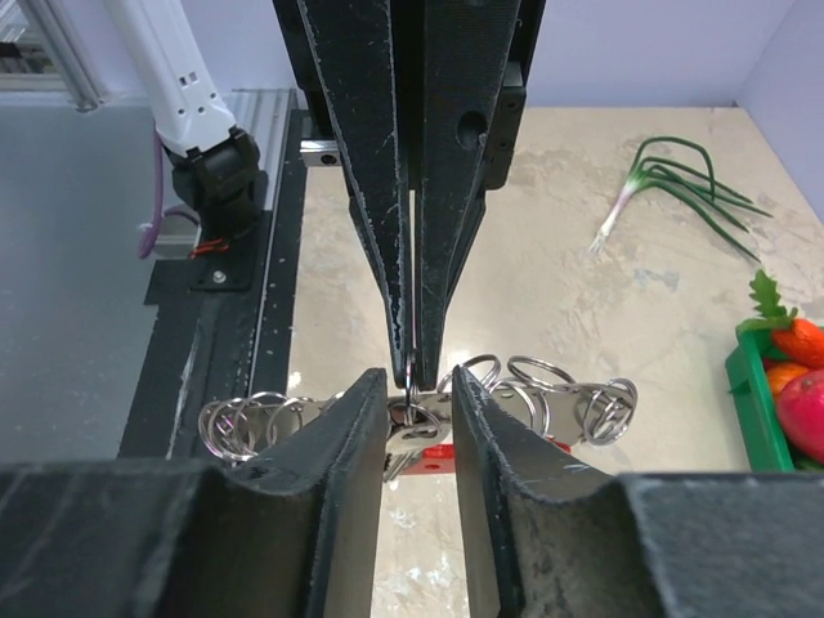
Seen from the wrist camera, the green basket near (767, 449) is offset from the fingertips by 31 cm to the right.
